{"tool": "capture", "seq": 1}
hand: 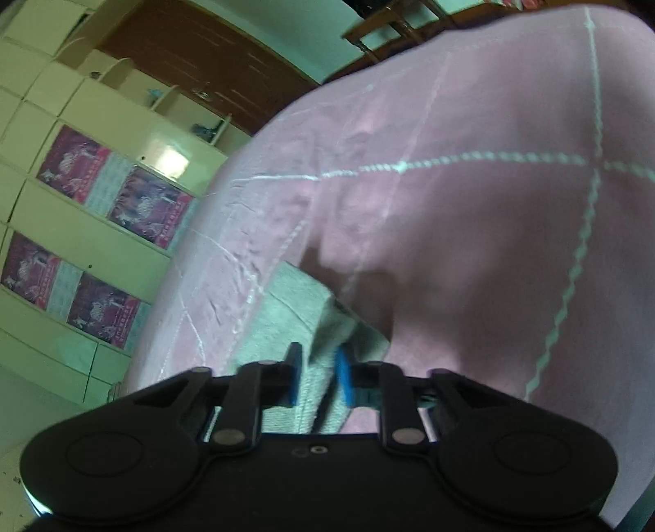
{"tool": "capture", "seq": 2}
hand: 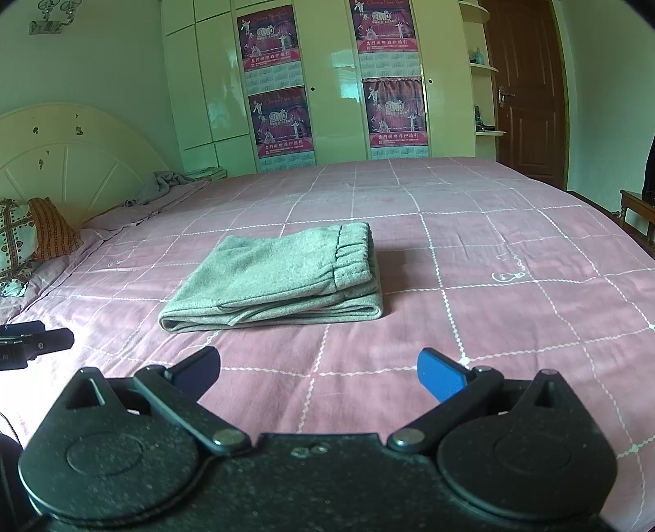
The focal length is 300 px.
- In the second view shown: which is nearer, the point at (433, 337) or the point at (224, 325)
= point at (433, 337)
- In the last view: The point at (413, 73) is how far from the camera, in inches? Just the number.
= 61.6
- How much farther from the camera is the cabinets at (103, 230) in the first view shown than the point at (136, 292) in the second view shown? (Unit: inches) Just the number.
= 41.4
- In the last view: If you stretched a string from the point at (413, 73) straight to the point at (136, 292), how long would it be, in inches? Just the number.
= 77.5
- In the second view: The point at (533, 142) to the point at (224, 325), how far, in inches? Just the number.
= 112.8
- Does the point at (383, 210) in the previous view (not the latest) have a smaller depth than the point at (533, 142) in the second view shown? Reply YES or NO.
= YES
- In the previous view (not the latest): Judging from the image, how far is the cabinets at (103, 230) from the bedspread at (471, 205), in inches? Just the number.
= 80.0
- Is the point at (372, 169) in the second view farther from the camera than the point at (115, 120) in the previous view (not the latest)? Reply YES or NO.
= NO
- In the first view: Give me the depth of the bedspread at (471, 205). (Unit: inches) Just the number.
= 5.9
